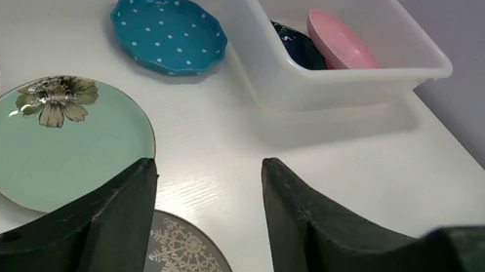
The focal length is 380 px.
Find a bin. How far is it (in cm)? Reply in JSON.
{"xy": [337, 81], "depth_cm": 54.1}
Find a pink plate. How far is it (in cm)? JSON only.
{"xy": [342, 42], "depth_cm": 80.1}
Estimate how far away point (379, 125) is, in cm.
71.3
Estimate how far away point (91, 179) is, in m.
0.445
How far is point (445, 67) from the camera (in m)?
0.681
